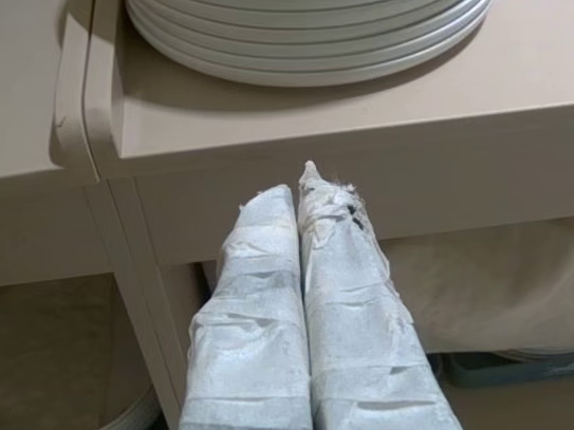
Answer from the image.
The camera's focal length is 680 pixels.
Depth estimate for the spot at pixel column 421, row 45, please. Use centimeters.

37.3cm

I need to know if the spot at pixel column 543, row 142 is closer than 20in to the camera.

Yes

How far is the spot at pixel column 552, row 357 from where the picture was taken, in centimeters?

77.4cm

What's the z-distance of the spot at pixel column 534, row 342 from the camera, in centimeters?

74.2cm

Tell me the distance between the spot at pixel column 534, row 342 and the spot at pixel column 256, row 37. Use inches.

20.8in

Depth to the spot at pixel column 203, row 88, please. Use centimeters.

39.6cm

